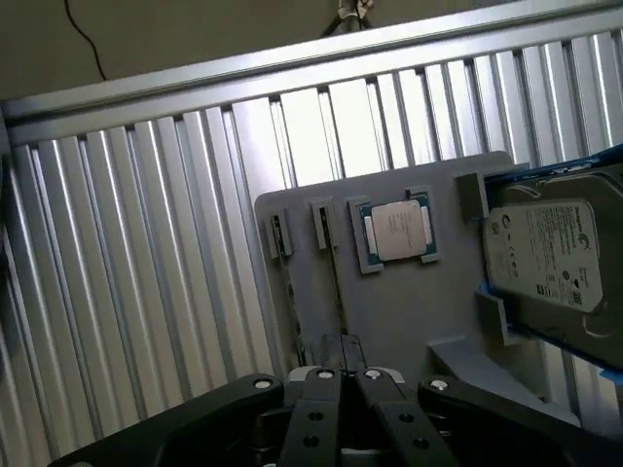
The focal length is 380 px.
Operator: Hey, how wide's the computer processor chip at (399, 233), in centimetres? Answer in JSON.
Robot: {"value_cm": 3.8}
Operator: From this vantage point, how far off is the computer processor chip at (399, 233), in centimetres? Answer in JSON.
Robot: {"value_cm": 29.1}
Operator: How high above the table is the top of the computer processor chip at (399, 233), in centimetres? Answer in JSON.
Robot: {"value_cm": 2.2}
